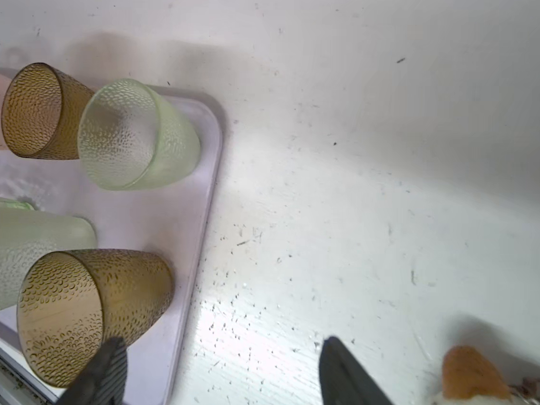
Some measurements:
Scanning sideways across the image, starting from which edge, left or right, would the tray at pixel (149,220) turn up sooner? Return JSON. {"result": "left"}
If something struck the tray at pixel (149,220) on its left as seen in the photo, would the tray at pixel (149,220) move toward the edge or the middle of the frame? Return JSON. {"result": "the middle"}
